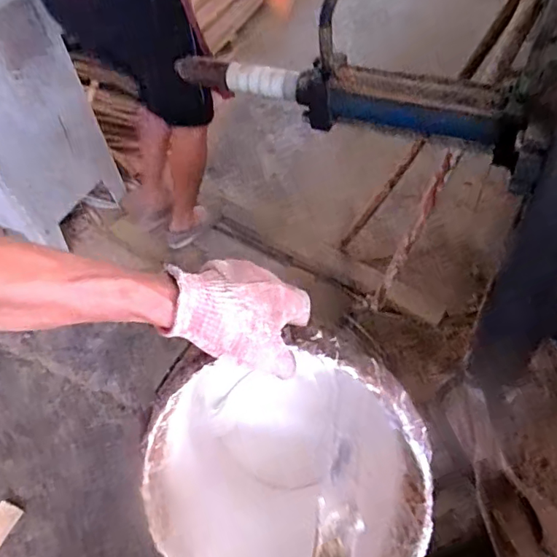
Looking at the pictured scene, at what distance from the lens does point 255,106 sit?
2.66 meters

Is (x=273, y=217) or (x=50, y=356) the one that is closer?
(x=50, y=356)

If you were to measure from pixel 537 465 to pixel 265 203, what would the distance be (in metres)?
1.42

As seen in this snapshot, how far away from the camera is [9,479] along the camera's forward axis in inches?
55.57

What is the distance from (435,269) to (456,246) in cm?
11.6

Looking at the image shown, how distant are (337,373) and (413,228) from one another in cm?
61.0

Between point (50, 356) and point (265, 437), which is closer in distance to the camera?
point (265, 437)

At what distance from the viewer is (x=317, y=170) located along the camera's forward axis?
220.7 cm

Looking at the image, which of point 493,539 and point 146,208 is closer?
point 493,539

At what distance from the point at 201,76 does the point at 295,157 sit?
4.401 ft

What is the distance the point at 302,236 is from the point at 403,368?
2.707ft

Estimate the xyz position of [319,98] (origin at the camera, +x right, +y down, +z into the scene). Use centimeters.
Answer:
(6.6, -28.6, 81.3)

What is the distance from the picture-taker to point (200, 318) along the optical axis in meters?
0.43

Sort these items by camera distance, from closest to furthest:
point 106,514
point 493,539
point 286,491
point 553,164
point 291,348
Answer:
point 291,348 → point 553,164 → point 286,491 → point 493,539 → point 106,514

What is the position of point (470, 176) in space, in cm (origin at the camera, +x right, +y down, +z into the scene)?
(69.7, -37.1, 185.4)

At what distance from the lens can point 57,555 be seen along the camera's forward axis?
1261 millimetres

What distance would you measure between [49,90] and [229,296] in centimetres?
149.9

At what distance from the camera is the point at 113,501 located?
52.59 inches

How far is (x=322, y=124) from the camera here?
83.5 centimetres

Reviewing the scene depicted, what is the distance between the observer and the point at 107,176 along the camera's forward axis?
6.474 ft

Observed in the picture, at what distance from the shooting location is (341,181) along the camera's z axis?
2158 millimetres

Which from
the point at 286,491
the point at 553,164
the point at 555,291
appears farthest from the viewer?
the point at 555,291

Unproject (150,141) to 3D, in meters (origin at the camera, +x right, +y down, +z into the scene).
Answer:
(-0.547, -0.585, 2.187)
